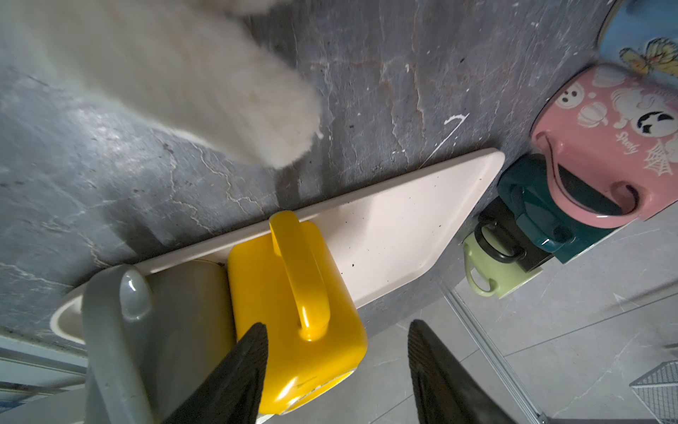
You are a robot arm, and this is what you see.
Does pushing the gripper 5 inches ahead make its fingertips overshoot the light green mug seen at x=505, y=277? True or false?
False.
If the goal is clearance from the pink mug seen at x=606, y=125, is the correct sideways move for the gripper right or left?
Left.
relative to the camera, is the light green mug seen at x=505, y=277 farther or closer than the pink mug seen at x=606, y=125?
Farther.
Should the light green mug seen at x=505, y=277 go left or right if it is to be horizontally centred in this photo?
Left.
Judging by the image, which way, down or up, should the pink mug seen at x=606, y=125 go to reach the light green mug seen at x=505, y=277?
Down.
